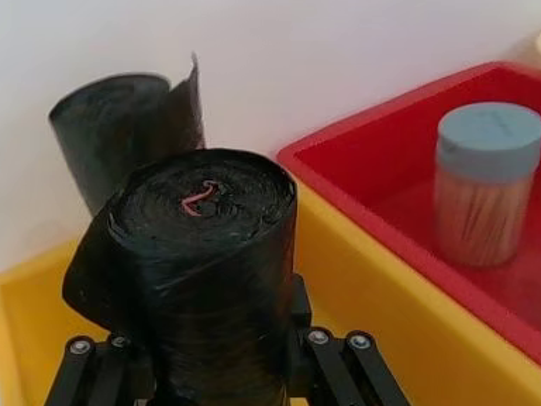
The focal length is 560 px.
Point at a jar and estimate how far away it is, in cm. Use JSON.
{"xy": [490, 141], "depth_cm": 27.8}
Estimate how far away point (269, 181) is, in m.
0.14
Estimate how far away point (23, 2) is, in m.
0.25
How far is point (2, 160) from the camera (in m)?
0.28
